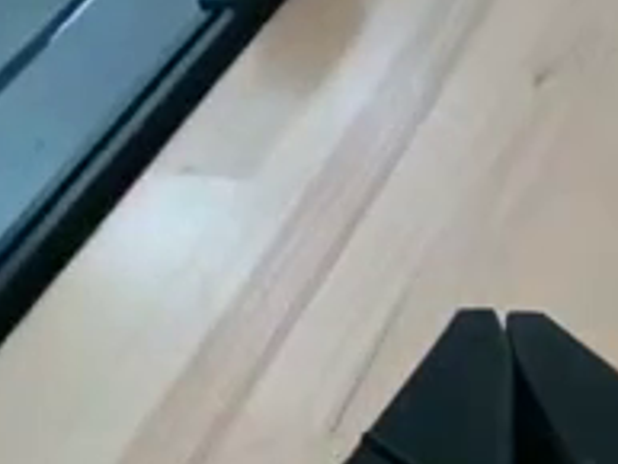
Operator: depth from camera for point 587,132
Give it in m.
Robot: About 0.281 m.
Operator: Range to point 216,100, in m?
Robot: Looks like 0.367 m.
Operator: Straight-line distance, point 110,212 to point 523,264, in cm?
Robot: ~15.2 cm
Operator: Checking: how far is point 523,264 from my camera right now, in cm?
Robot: Somewhere near 25.7 cm.
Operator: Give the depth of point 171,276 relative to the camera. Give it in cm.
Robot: Depth: 30.7 cm.
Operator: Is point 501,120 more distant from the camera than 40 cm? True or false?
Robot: false
